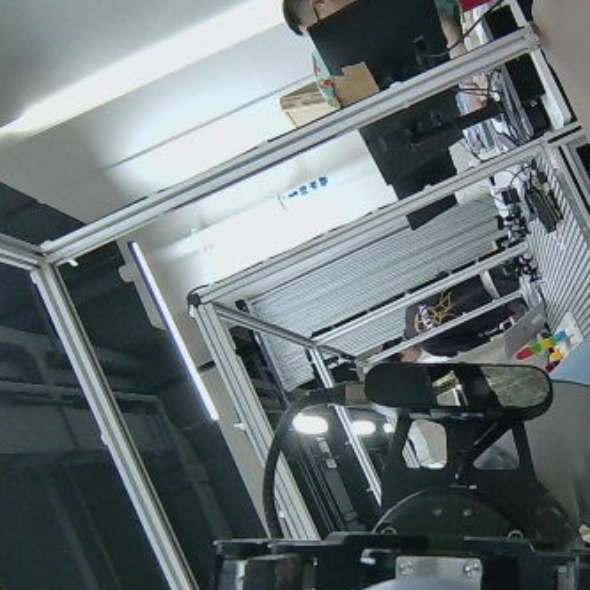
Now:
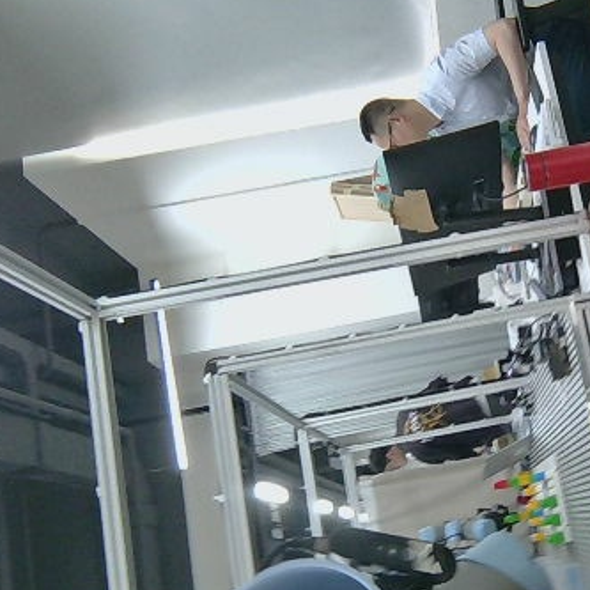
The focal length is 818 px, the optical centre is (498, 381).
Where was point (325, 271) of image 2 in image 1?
[269, 157]
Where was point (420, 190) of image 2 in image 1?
[359, 63]
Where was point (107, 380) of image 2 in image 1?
[77, 328]
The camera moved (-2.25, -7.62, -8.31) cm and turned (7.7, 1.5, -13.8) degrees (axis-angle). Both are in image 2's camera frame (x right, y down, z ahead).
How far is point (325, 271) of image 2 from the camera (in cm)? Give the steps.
In image 1: (269, 157)
Lens distortion: small
Without the rotation = (269, 157) rotated by (-7.7, -1.5, 13.8) degrees = (299, 221)
Shift in y = 221 - 271 = -50 px
Pixels from centre = 221 - 381 = -160 px
Depth = (focal length · move down - pixels from centre · move ahead) / shift = (818 · (-7.62) - (-160) · (-8.31)) / (-50) = (-6233.16 - 1329.6) / (-50) = -7562.76 / (-50) = 151.3 cm
